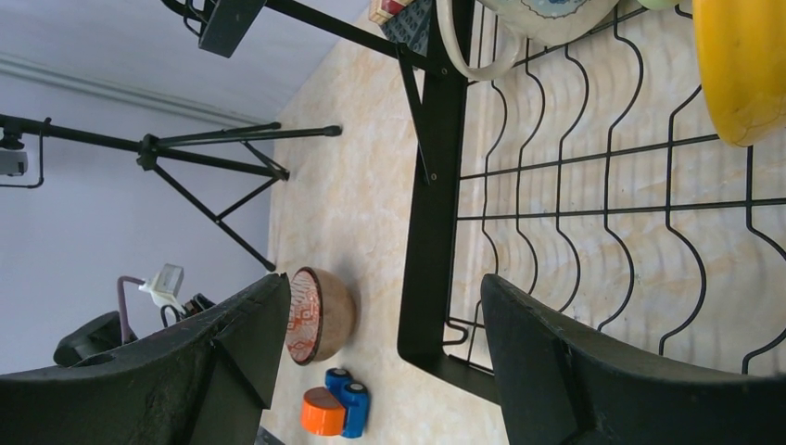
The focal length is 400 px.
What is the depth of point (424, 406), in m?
0.408
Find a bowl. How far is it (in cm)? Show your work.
Location: (323, 312)
Opposite edges: (317, 361), (326, 272)
Size in pixels = √((326 − 317)² + (361 − 272)²) = 89 px
Actual size ≈ 11.2 cm
Depth = focal length × actual size / size in pixels = 400 × 11.2 / 89 = 50.3 cm
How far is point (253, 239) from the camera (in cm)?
94.9
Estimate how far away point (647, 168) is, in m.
0.256
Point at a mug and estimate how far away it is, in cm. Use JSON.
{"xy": [552, 22], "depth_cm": 26.9}
